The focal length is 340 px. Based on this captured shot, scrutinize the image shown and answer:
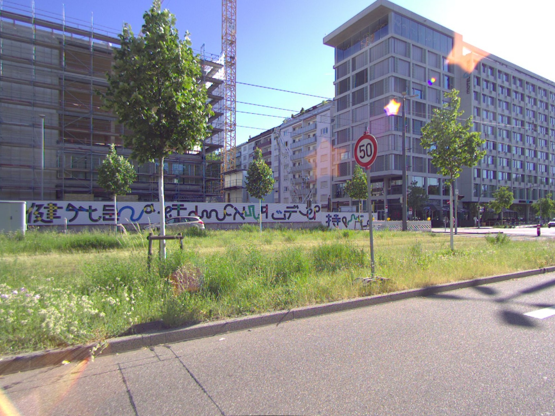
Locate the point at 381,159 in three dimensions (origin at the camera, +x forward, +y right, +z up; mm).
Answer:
(57830, 17442, 7831)

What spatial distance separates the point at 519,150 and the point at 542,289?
84.7 meters

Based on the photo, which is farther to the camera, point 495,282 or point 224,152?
point 224,152

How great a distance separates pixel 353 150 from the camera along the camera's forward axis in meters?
6.61

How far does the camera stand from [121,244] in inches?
577

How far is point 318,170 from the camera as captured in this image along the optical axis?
79.0 meters

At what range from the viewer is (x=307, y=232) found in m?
23.4

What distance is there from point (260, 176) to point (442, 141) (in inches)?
601

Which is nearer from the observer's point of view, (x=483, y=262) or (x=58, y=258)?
(x=483, y=262)

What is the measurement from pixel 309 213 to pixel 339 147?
30.3 metres

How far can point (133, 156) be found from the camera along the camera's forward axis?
6744 millimetres

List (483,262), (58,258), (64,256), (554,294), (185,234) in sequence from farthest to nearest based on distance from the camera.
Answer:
(185,234)
(64,256)
(58,258)
(483,262)
(554,294)

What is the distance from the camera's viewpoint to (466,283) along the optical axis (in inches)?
278

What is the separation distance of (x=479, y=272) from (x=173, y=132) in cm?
729

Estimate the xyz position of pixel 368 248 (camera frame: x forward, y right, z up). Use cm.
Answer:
(1386, 366, -157)

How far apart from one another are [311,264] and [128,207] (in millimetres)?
28652

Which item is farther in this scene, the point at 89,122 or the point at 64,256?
the point at 89,122

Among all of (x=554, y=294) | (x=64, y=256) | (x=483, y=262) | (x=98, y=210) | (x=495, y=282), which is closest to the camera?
(x=554, y=294)

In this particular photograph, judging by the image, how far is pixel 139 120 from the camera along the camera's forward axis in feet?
21.9

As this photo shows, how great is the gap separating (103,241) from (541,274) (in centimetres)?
1497

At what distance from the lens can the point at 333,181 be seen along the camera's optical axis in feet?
243

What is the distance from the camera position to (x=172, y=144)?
6.88 m

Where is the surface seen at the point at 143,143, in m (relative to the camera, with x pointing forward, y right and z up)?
(6.78, -2.67, 1.24)
